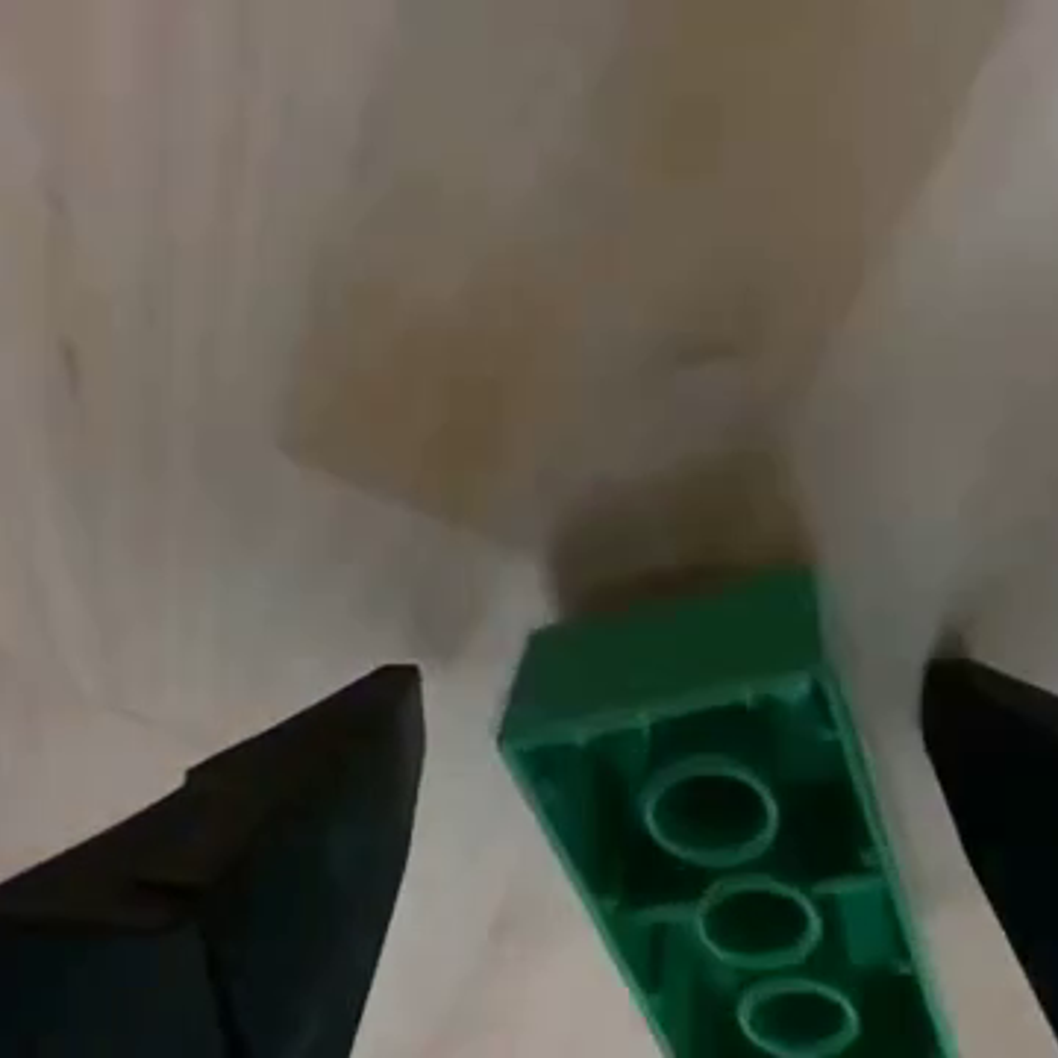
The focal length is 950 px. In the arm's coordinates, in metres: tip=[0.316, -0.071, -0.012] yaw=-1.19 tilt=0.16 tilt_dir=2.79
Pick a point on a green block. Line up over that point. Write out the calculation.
Green block: at (730, 824)
Where the gripper would land: (676, 696)
Error right in the image ≈ 0.005 m
Error up in the image ≈ 0.001 m
Image right, in the arm's axes = (cos(yaw), sin(yaw)) = (cos(-1.19), sin(-1.19)) = (0.372, -0.928)
Image up, in the arm's axes = (-sin(yaw), cos(yaw)) = (0.928, 0.372)
Move = error right * image right + error up * image up = 0.005 * (0.372, -0.928) + 0.001 * (0.928, 0.372) = (0.003, -0.004) m
New position = tip + move = (0.316, -0.071) + (0.003, -0.004) = (0.319, -0.075) m
Length of the move = sqrt(0.003^2 + (-0.004)^2) = 0.005 m
Lined up before the move (within 0.02 m)? 0.005 < 0.02, so yes
